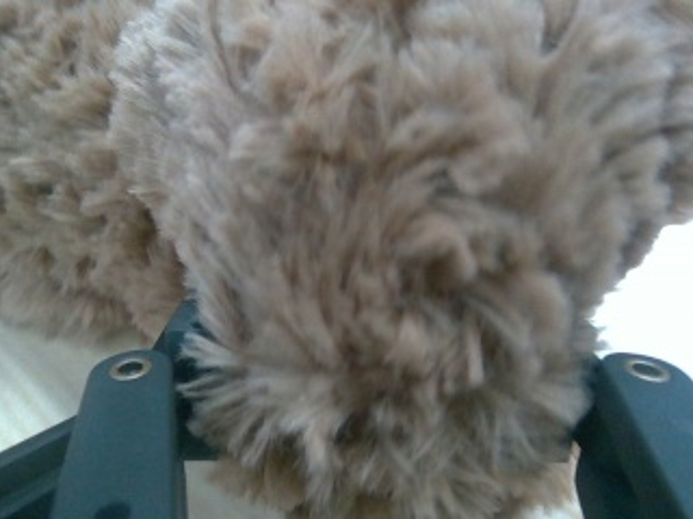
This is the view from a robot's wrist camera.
the plush limb @ <380, 323> depth estimate (cm) = 6.7
pixel <154, 171> camera depth (cm) = 8.5
depth difference (pixel <31, 414> farther than pixel <533, 357>) (cm) = 6.1
camera range to pixel <330, 24> (cm) = 7.0
camera range to pixel <572, 94> (cm) = 6.8
depth of pixel <351, 128> (cm) = 6.8
estimated depth of pixel <286, 104> (cm) = 6.9
pixel <533, 357> distance from the plush limb @ <380, 323> (cm) = 2.2
